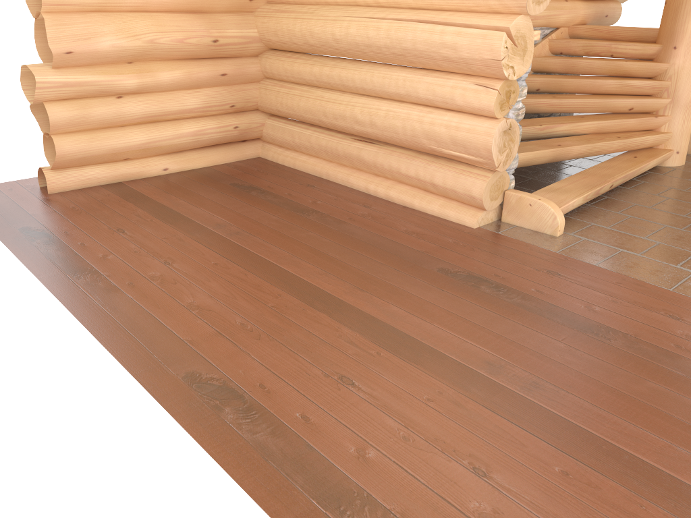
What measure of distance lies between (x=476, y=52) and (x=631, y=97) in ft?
10.1

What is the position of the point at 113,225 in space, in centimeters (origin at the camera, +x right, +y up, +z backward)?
(-188, 27, -483)

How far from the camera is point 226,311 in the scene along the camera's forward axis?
3554mm

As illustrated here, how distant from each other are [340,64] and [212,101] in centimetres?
151

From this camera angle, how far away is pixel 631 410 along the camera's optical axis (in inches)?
109

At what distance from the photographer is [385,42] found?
16.6 ft

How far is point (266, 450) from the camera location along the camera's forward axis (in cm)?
248

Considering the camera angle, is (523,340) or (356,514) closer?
(356,514)

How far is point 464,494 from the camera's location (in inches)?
89.8

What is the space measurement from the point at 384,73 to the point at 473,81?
0.93 metres

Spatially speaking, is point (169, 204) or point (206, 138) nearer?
point (169, 204)

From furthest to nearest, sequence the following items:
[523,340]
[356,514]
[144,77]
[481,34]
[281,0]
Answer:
[281,0] → [144,77] → [481,34] → [523,340] → [356,514]

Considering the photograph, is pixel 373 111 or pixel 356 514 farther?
pixel 373 111

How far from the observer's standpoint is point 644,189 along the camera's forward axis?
19.7 ft

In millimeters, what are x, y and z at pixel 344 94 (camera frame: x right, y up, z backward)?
(-10, 1596, -5812)

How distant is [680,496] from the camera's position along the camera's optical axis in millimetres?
2290

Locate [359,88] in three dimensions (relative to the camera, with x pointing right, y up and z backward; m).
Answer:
(0.13, 1.59, -5.55)

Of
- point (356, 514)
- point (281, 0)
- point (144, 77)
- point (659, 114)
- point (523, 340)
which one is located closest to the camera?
point (356, 514)

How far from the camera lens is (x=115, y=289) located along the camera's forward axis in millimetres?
3801

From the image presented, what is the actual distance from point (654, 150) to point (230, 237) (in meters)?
4.92

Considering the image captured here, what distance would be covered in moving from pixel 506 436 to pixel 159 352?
70.2 inches

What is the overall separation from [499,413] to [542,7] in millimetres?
3099

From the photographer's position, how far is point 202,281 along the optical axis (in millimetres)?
3922
